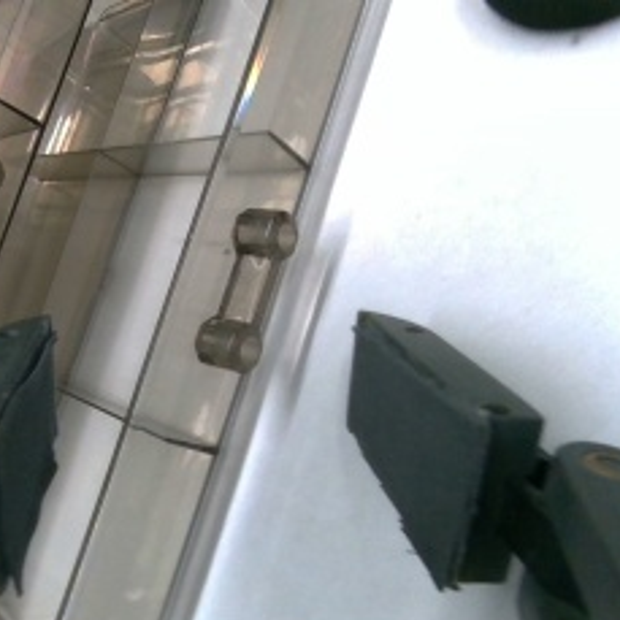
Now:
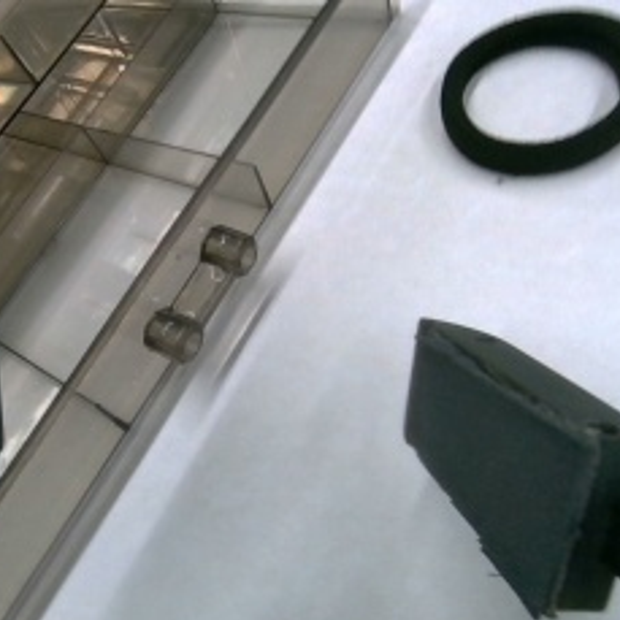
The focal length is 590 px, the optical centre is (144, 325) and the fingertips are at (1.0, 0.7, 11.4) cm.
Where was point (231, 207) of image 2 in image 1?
[256, 184]
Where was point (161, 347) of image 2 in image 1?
[215, 362]
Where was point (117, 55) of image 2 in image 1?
[117, 63]
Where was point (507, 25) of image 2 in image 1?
out of view
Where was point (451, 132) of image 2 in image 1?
[496, 2]
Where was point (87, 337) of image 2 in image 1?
[140, 365]
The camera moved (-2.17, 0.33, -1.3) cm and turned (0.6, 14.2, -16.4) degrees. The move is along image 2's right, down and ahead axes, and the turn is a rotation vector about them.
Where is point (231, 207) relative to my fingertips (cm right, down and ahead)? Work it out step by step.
In image 1: (256, 184)
Lens distortion: small
Without the rotation = (256, 184) rotated by (-0.6, -14.2, 16.4) degrees = (144, 210)
Disparity in x = 144 − 231 = -87 px
Pixels from centre = 144 − 144 = 0 px
Depth = (focal length × move right − pixels from centre × move ahead) ÷ disparity = (590 × (-2.17) − 0 × (-1.3)) ÷ (-87) = (-1280.3 − 0) ÷ (-87) = -1280.3 ÷ (-87) = 14.7 cm
Right of the camera = (x − centre x) × depth ÷ focal length = (231 − 144) × 14.7 ÷ 590 = 2.2 cm
Down from the camera = (y − centre y) × depth ÷ focal length = (207 − 325) × 14.7 ÷ 590 = -2.9 cm
From the fingertips = (right, down, depth) − fingertips = (2.2, -2.9, 14.7) − (1.0, 0.7, 11.4) = (1.2, -3.6, 3.3) cm
Is that point where the fingertips would close? no
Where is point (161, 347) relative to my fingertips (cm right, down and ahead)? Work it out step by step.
In image 1: (215, 362)
Lens distortion: small
Without the rotation = (215, 362) rotated by (-0.6, -14.2, 16.4) degrees = (56, 366)
Disparity in x = 56 − 161 = -105 px
Pixels from centre = 56 − 144 = -88 px
Depth = (focal length × move right − pixels from centre × move ahead) ÷ disparity = (590 × (-2.17) − (-88) × (-1.3)) ÷ (-105) = (-1280.3 − 114.4) ÷ (-105) = -1394.7 ÷ (-105) = 13.3 cm
Right of the camera = (x − centre x) × depth ÷ focal length = (161 − 144) × 13.3 ÷ 590 = 0.4 cm
Down from the camera = (y − centre y) × depth ÷ focal length = (347 − 325) × 13.3 ÷ 590 = 0.5 cm
From the fingertips = (right, down, depth) − fingertips = (0.4, 0.5, 13.3) − (1.0, 0.7, 11.4) = (-0.6, -0.2, 1.9) cm
Is that point where the fingertips would close? no
